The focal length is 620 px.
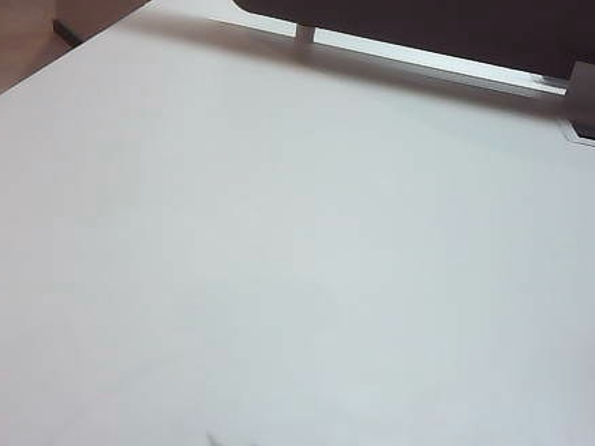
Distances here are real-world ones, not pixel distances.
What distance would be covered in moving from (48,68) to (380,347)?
0.42 m

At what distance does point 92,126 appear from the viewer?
19.55 inches

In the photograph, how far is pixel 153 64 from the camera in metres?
0.63

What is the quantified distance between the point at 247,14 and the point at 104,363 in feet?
2.13

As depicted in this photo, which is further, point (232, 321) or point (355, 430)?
point (232, 321)

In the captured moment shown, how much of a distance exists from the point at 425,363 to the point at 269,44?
529mm

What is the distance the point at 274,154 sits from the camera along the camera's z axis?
1.663ft

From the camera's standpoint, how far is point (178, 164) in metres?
0.47

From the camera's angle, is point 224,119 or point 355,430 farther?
point 224,119

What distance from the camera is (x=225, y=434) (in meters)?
0.27

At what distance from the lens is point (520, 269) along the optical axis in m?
0.42

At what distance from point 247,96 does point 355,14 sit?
21.5 cm

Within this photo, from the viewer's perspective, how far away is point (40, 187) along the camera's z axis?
1.351 feet

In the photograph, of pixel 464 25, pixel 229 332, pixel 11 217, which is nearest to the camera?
pixel 229 332

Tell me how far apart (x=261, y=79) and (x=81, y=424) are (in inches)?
17.82

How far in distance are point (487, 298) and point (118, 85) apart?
38.2cm

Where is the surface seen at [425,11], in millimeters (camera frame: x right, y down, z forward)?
(148, -245, 714)

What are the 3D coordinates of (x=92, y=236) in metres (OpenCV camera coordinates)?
(-0.122, 0.008, 0.375)

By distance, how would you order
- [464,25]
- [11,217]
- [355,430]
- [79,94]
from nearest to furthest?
[355,430] → [11,217] → [79,94] → [464,25]

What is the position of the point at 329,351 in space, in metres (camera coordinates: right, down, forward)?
(0.017, 0.067, 0.321)

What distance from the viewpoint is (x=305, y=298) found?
355mm

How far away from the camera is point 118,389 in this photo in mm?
281
